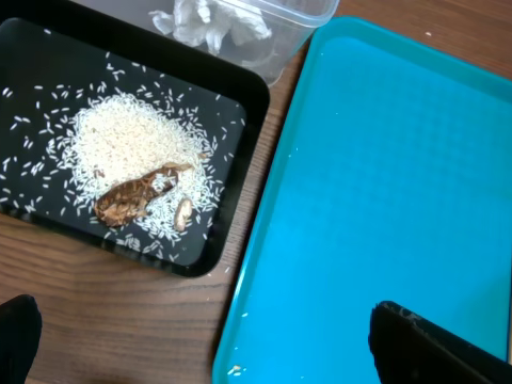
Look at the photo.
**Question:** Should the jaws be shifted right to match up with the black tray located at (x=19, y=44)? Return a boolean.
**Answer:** False

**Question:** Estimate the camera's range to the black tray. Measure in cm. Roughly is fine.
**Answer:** 32 cm

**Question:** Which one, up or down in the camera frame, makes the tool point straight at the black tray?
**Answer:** Up

